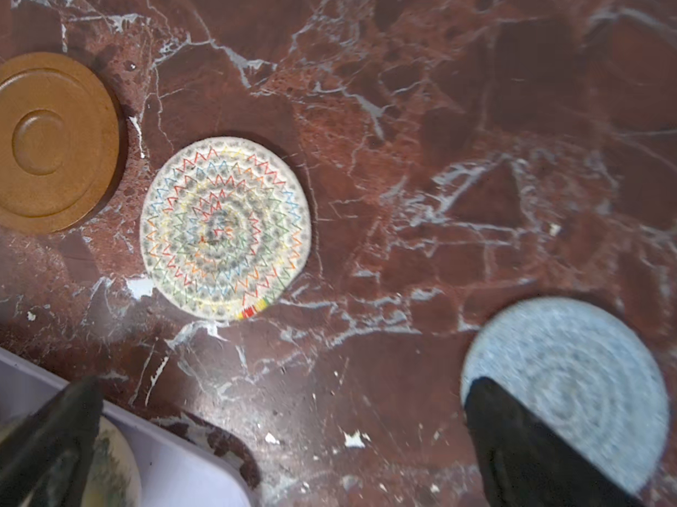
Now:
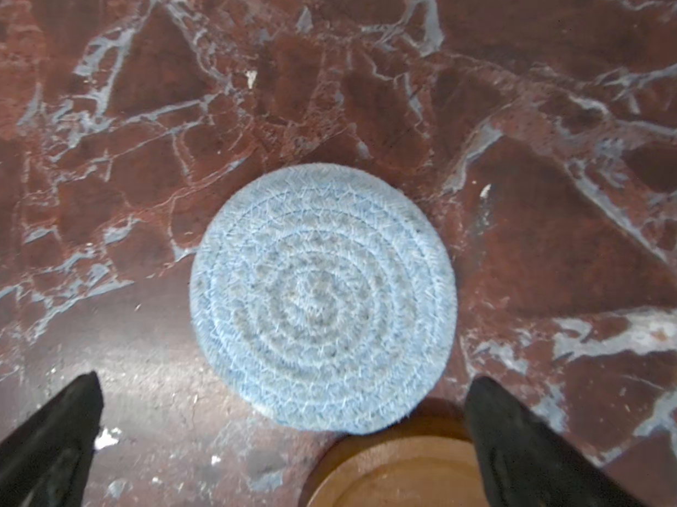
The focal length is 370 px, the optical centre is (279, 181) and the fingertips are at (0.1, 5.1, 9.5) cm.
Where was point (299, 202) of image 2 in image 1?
[571, 326]
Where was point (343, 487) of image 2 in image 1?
out of view
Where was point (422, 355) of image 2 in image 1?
[630, 468]
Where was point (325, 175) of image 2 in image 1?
[597, 315]
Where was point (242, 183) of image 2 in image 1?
[526, 296]
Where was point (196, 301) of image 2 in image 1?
[473, 366]
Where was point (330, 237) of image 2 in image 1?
[585, 358]
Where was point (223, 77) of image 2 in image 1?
[535, 221]
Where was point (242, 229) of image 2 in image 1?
[524, 329]
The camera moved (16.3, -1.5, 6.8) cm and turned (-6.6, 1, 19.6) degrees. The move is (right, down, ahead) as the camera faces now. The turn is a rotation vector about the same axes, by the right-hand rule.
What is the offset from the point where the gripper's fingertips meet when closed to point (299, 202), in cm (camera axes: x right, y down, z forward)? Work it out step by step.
In image 1: (571, 326)
Lens distortion: small
Corrected for the turn = (571, 326) rotated by (6.6, -1, -19.6) degrees = (578, 178)
Shift in x = 578 − 299 = 279 px
Pixels from centre = 578 − 279 = 299 px
Depth = (focal length × move right − pixels from centre × move ahead) ÷ shift = (370 × 16.3 − 299 × 6.8) ÷ 279 = (6031 − 2033.2) ÷ 279 = 3997.8 ÷ 279 = 14.3 cm
Right of the camera = (x − centre x) × depth ÷ focal length = (299 − 279) × 14.3 ÷ 370 = 0.8 cm
Down from the camera = (y − centre y) × depth ÷ focal length = (202 − 181) × 14.3 ÷ 370 = 0.8 cm
Offset = (right, down, depth) − fingertips = (0.8, 0.8, 14.3) − (0.1, 5.1, 9.5) = (0.7, -4.3, 4.8) cm
Is that point where the fingertips would close? no
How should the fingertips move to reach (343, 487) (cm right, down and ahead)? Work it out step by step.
In image 1: out of view, so can't triangulate
Estimated depth ≈ 15.3 cm
Right of the camera ≈ 2.7 cm
Down from the camera ≈ 11.8 cm
Offset = (right, down, depth) − fingertips = (2.7, 11.8, 15.3) − (0.1, 5.1, 9.5) = (2.6, 6.7, 5.8) cm
Is that point where the fingertips would close? no
